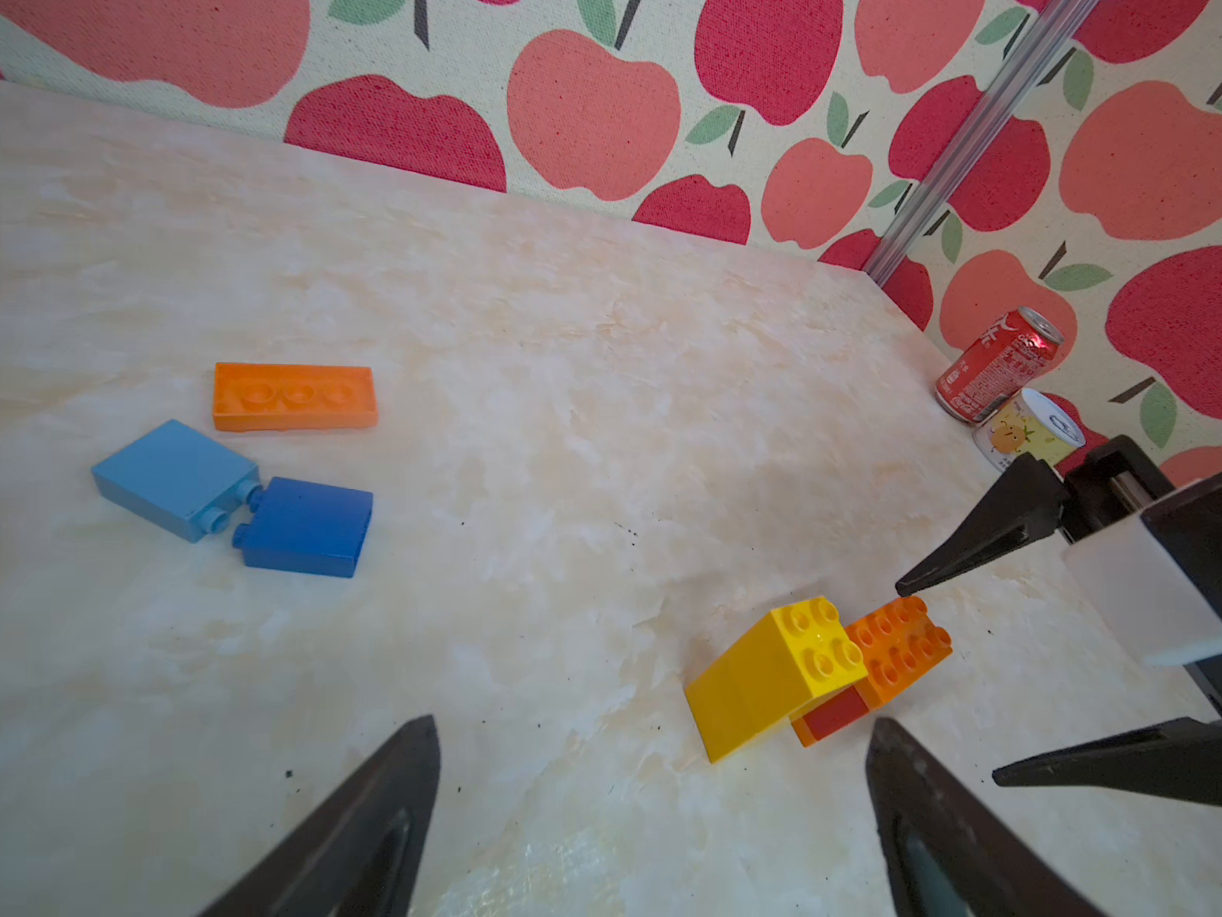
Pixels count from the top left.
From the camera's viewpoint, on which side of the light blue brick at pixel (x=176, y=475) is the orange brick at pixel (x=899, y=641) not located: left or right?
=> Left
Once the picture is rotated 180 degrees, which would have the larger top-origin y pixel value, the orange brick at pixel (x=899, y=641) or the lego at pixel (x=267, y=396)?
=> The lego
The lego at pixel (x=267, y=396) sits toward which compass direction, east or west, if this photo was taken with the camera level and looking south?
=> East
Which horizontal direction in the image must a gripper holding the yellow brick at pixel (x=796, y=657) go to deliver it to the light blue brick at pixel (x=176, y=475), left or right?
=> Left
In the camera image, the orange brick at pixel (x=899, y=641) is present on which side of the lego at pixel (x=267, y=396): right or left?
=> Right
